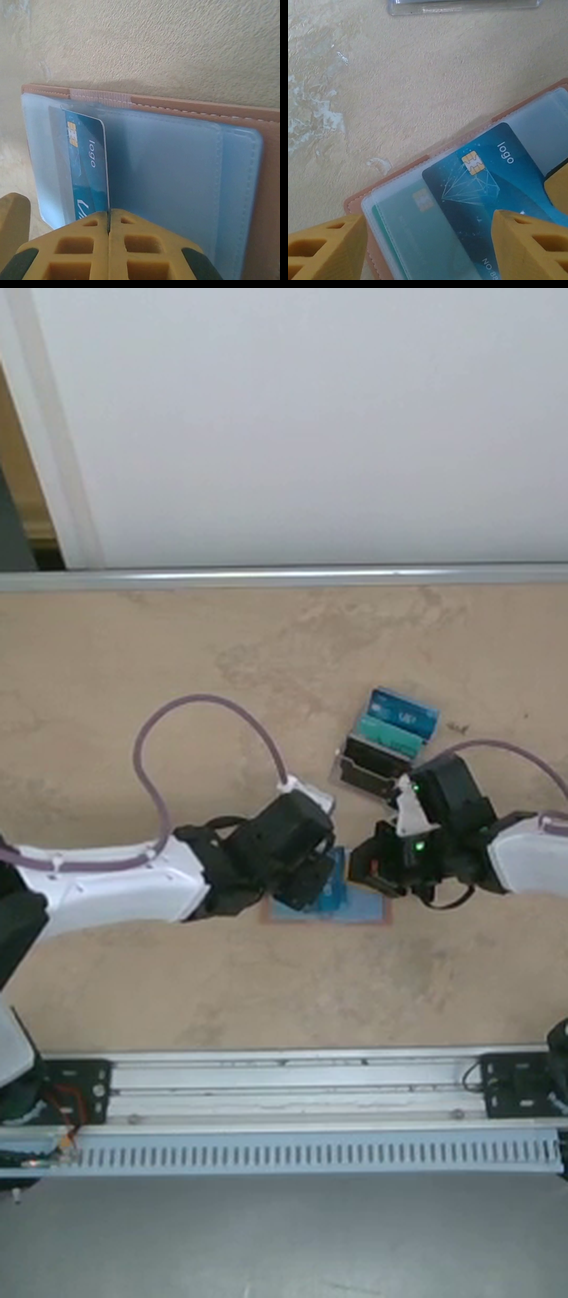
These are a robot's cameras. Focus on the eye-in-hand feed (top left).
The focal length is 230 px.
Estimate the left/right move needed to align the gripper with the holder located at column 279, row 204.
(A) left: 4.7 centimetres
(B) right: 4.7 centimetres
B
